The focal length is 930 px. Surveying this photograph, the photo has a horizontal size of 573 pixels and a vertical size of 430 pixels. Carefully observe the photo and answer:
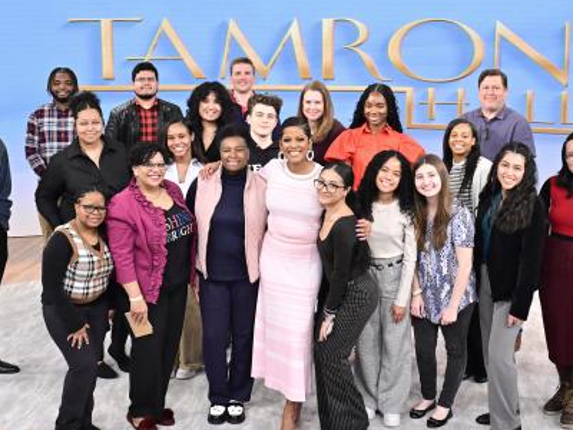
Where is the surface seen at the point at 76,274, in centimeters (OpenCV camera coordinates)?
(-86, 24, 381)

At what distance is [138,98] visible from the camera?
5.29m

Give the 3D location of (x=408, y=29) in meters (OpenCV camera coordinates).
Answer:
(1.05, -1.59, 7.97)

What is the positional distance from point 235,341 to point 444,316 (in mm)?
958

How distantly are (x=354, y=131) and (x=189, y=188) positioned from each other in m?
1.06

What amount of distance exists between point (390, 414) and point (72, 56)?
16.5ft

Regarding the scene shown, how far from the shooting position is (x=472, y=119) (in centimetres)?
532

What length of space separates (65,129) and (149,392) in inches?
70.0

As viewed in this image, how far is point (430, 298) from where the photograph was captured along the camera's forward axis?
4.24 metres

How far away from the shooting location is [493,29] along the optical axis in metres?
7.90

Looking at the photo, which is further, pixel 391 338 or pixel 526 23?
pixel 526 23

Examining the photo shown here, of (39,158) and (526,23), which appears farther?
(526,23)

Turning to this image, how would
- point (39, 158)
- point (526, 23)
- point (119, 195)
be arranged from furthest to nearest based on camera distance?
point (526, 23) → point (39, 158) → point (119, 195)

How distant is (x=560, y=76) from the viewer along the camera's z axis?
7.85 meters

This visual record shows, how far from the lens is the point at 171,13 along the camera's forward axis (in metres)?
8.06

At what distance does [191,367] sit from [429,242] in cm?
156

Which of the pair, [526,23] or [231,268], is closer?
[231,268]

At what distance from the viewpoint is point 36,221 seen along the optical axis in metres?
8.58

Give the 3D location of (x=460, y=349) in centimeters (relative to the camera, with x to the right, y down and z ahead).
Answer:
(80, 62, 432)

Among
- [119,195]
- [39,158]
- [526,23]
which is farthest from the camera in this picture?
[526,23]

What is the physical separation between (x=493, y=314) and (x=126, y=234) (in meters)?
1.61

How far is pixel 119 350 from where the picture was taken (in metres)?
5.07

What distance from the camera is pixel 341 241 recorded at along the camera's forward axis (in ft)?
12.7
